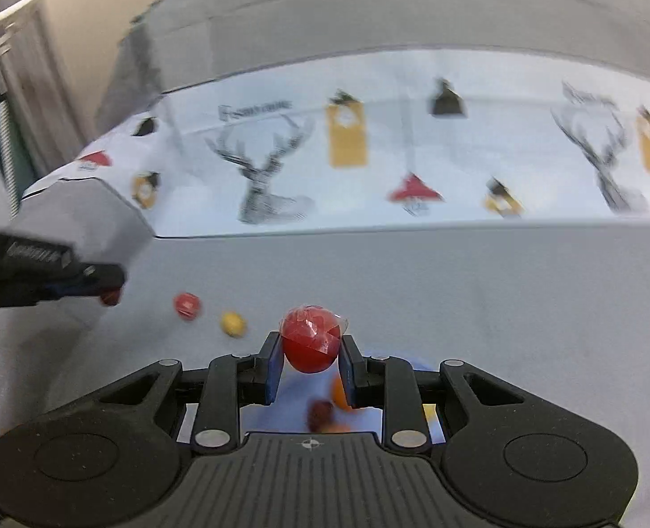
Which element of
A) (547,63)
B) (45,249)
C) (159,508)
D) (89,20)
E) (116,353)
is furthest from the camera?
(89,20)

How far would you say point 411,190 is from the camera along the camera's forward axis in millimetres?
489

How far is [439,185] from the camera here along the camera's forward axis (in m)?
0.484

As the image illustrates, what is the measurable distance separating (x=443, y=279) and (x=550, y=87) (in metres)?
0.400

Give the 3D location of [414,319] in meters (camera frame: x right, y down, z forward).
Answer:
(0.095, 0.059, 0.344)

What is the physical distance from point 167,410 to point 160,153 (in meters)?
0.595

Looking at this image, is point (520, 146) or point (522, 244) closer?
point (522, 244)

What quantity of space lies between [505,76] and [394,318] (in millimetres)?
432

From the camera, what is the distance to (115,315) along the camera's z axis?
0.411 m

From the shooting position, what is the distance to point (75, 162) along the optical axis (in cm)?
45.1

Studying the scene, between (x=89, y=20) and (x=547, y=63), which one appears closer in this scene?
(x=547, y=63)

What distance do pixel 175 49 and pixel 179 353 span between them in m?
0.534

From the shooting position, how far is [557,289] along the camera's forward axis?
0.327 meters

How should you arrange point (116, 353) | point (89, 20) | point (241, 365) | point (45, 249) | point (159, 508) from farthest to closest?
1. point (89, 20)
2. point (116, 353)
3. point (45, 249)
4. point (241, 365)
5. point (159, 508)

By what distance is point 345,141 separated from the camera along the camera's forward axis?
51.6cm

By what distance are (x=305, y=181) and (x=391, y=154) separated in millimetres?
145

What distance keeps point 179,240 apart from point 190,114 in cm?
24.1

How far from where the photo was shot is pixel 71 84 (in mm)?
710

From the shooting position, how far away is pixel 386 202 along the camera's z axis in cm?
49.2

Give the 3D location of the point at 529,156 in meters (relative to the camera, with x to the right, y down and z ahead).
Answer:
(0.333, -0.174, 0.451)

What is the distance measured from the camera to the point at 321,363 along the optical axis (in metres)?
0.138

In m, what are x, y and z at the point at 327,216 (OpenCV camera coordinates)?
(0.003, -0.070, 0.496)

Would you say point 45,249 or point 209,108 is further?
point 209,108
